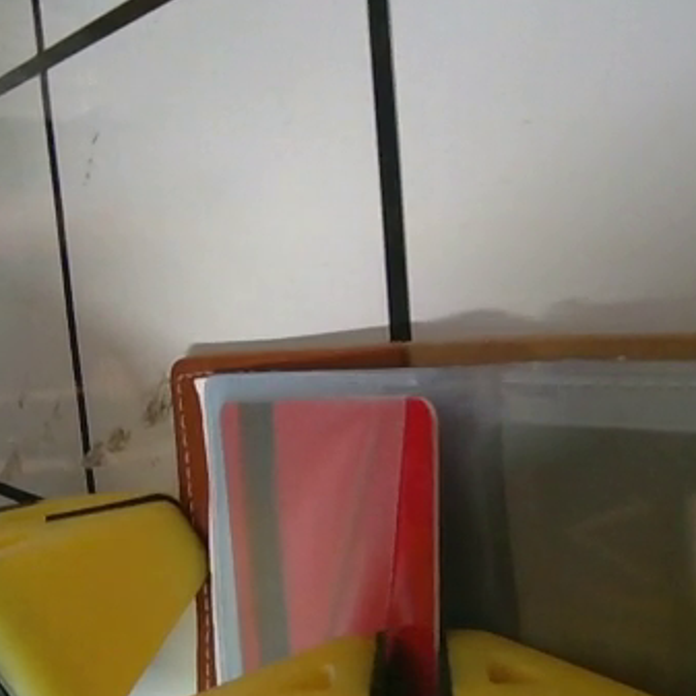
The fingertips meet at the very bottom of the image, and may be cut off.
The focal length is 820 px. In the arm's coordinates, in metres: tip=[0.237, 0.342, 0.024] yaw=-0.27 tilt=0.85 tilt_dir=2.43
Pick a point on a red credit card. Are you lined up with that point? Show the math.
Red credit card: at (333, 513)
Going straight down, the gripper lands at: (411, 677)
Offset right in the image ~ -0.023 m
Offset up in the image ~ 0.013 m
Image right, in the arm's axes = (cos(yaw), sin(yaw)) = (cos(-0.27), sin(-0.27)) = (0.964, -0.267)
Image up, in the arm's axes = (-sin(yaw), cos(yaw)) = (0.267, 0.964)
Move = offset right * image right + offset up * image up = -0.023 * (0.964, -0.267) + 0.013 * (0.267, 0.964) = (-0.019, 0.019) m
New position = tip + move = (0.237, 0.342) + (-0.019, 0.019) = (0.218, 0.361) m
Length of the move = sqrt((-0.019)**2 + 0.019**2) = 0.027 m
Lined up (within 0.02 m)? 0.027 >= 0.02, so no
